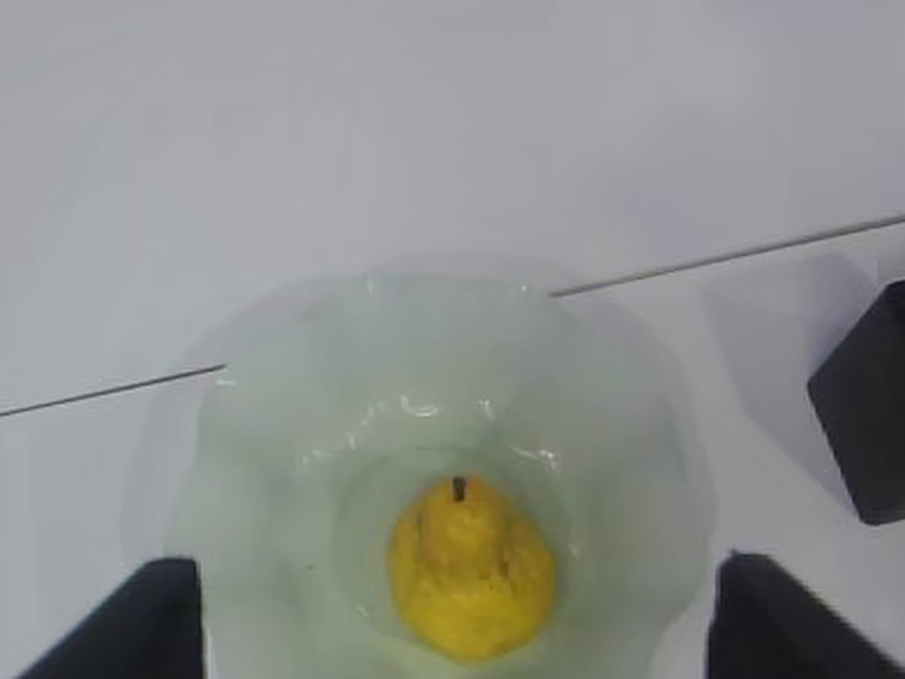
Estimate how much forward motion is left before the fingertips draw level with the pear. Measure in cm. Format: JSON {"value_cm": 27.6}
Relative to my gripper, is the pear on the left or the right? Format: JSON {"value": "right"}
